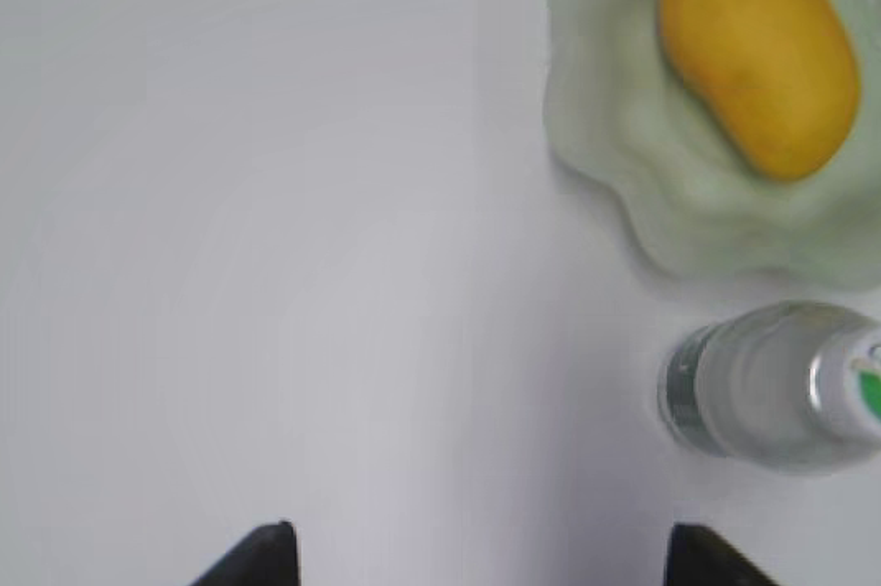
Measured against the claw, the bottle lies right.
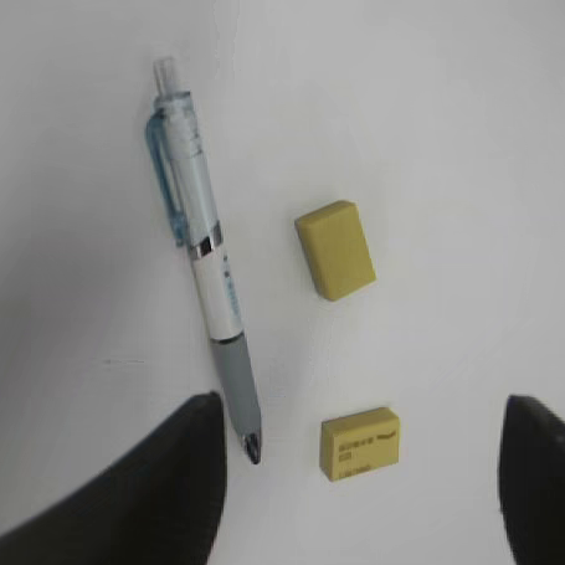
Measured against the claw, the slim pen lies left.
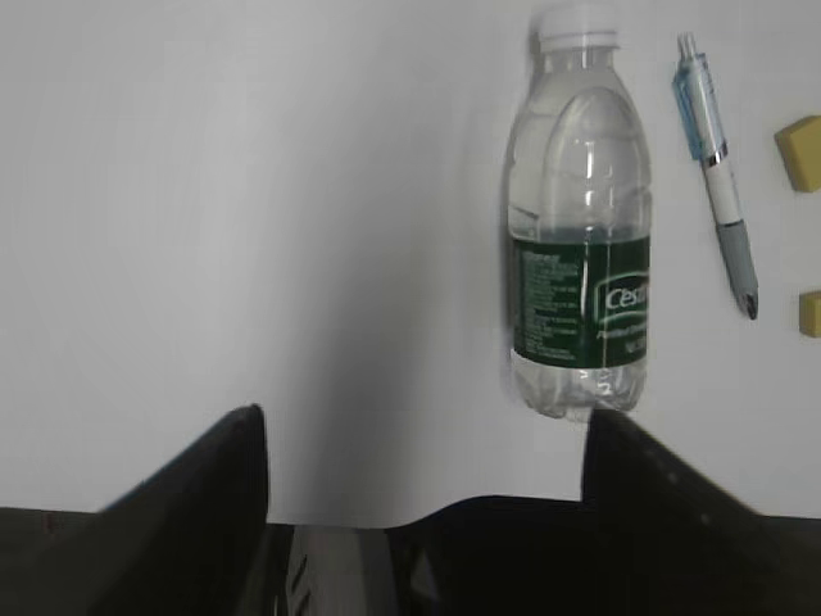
Measured against the claw, the blue-barrelled pen lies right.
